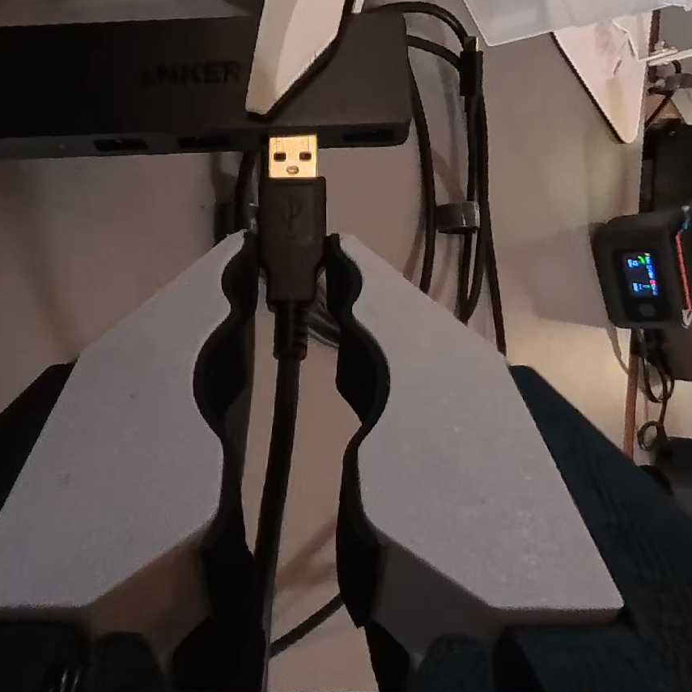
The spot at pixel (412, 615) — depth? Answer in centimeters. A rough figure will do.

It's 7 centimeters away.

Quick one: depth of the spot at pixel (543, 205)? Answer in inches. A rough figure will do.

Approximately 17 inches.

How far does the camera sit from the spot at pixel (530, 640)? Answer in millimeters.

It's 65 millimeters away.

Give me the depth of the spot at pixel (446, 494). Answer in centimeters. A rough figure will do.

Somewhere near 8 centimeters.

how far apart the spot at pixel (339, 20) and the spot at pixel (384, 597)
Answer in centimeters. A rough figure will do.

Around 13 centimeters, point to point.

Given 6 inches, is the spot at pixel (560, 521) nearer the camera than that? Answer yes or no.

Yes.

